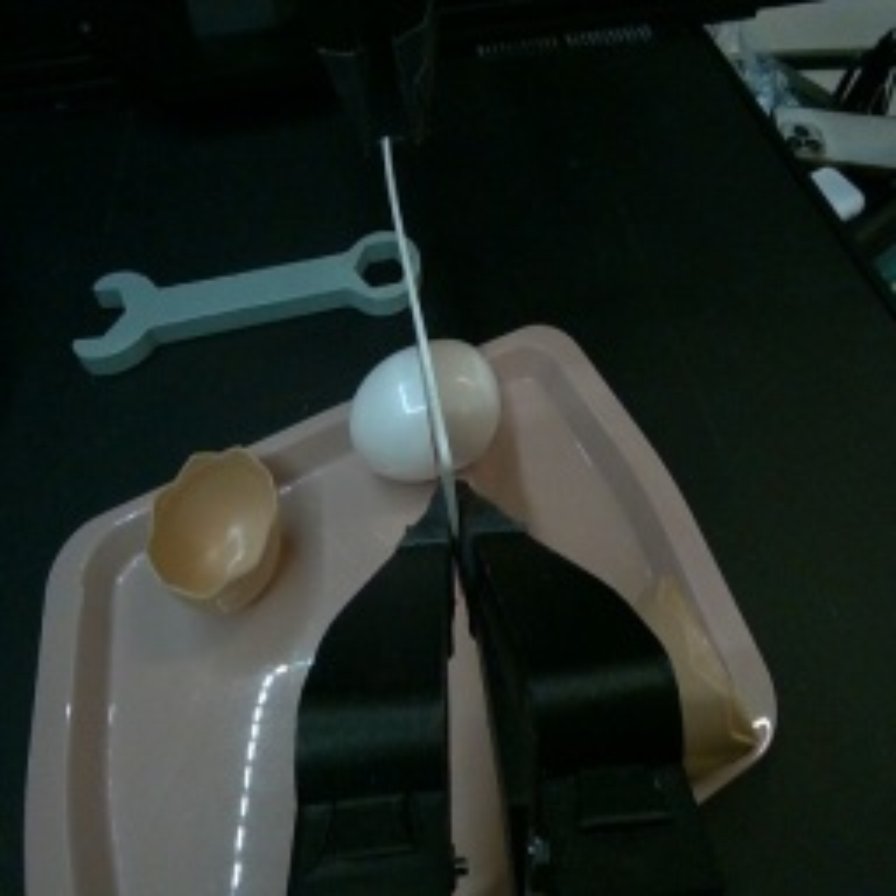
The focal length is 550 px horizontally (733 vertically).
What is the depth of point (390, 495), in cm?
20.9
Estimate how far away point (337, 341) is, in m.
0.242
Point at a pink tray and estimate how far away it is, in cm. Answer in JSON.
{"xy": [614, 491], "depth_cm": 20.8}
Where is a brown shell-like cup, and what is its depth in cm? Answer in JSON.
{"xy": [218, 526], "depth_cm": 19.5}
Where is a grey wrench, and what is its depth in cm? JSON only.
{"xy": [246, 299], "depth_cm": 24.1}
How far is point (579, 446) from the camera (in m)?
0.218
